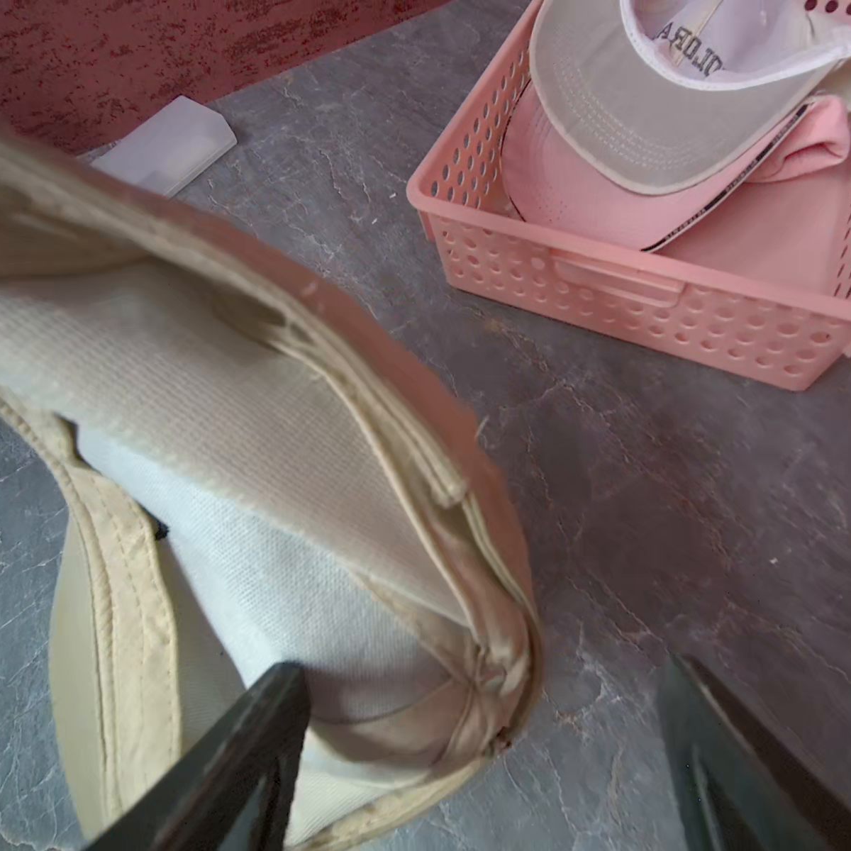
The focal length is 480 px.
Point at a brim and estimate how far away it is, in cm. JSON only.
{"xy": [657, 134], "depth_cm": 32.6}
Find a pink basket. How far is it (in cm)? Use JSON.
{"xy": [766, 296], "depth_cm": 21.6}
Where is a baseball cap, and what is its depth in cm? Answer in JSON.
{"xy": [666, 84], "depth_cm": 32.9}
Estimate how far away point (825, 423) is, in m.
0.27
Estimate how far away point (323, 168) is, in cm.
42.6
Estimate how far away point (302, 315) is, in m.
0.08
